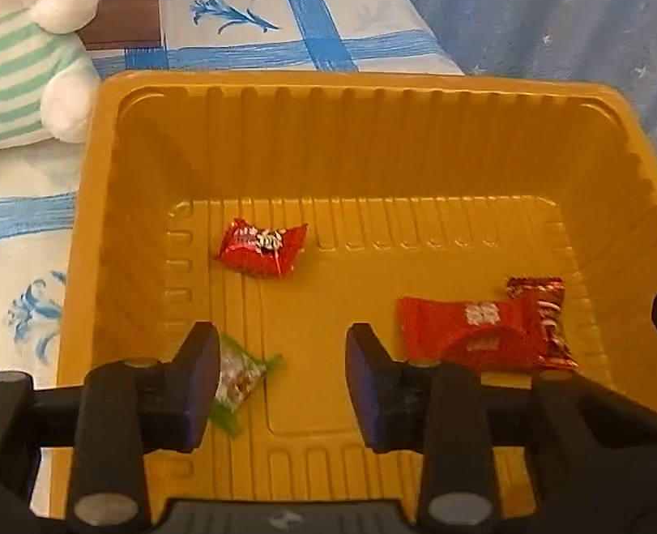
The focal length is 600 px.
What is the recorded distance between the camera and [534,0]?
0.576 metres

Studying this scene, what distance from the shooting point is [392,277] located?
0.300m

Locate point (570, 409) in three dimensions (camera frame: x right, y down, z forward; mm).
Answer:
(37, 22, 86)

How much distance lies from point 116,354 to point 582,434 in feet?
0.575

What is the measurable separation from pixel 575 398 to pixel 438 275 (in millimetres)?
217

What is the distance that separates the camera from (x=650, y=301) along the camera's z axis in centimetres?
27.0

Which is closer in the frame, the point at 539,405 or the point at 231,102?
the point at 539,405

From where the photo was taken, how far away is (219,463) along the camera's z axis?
24.1cm

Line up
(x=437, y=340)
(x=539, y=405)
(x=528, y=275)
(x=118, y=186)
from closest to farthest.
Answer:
(x=539, y=405)
(x=118, y=186)
(x=437, y=340)
(x=528, y=275)

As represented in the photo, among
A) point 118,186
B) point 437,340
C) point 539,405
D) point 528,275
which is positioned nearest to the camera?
point 539,405

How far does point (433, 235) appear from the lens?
316 millimetres

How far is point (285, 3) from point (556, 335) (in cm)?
30.3

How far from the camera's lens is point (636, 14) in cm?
62.0

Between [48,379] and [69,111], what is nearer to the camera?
[48,379]

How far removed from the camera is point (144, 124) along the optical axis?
0.264m

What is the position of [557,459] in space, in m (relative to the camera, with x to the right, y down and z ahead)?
(0.032, 0.027, 0.077)

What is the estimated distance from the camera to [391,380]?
10.7 cm

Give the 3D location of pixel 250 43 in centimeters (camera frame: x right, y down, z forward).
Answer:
(-5.2, -15.1, 38.7)

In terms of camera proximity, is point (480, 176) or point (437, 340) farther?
point (480, 176)

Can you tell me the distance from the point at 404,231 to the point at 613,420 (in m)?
0.234

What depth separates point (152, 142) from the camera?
0.271 meters

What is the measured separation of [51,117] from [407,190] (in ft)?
0.626

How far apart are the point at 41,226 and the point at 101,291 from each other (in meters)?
0.105
